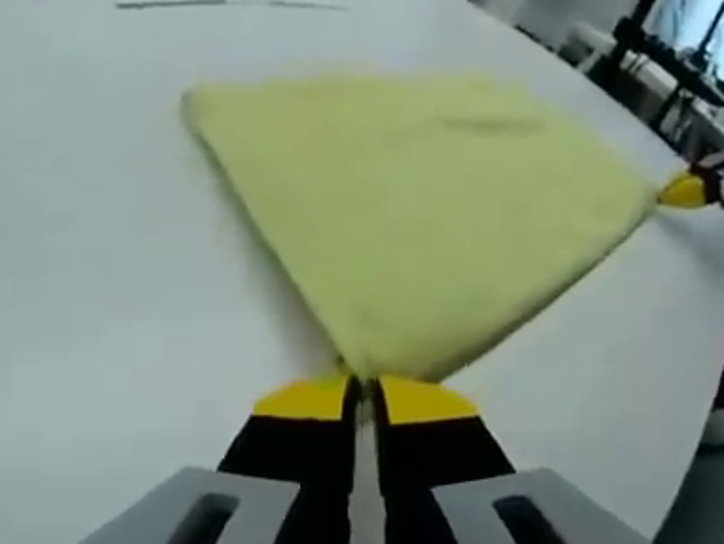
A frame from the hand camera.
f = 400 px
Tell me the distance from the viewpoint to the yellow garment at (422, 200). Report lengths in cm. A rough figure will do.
~21 cm
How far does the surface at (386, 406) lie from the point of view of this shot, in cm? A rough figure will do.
~10 cm
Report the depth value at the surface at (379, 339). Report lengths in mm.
~148 mm
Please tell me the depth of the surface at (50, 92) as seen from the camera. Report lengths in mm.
~190 mm
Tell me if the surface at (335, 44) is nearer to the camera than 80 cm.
Yes
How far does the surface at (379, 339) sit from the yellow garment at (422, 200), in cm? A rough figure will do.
~9 cm
